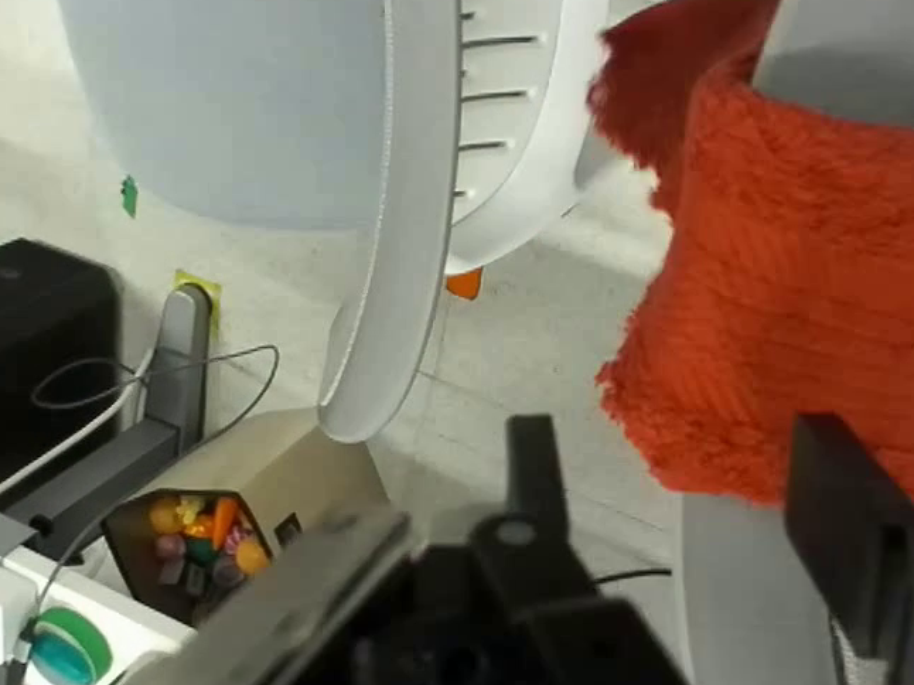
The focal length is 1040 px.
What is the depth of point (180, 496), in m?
1.466
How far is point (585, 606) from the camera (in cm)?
10.1
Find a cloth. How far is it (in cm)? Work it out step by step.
Position in the image: (877, 249)
Edge pixels: (720, 493), (887, 128)
Size in pixels = sqrt((887 - 720)^2 + (493 - 128)^2) = 401 px
Physical size ≈ 9.4 cm
Depth = focal length * physical size / size in pixels = 1040 * 9.4 / 401 = 24.4 cm
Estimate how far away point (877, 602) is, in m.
0.136
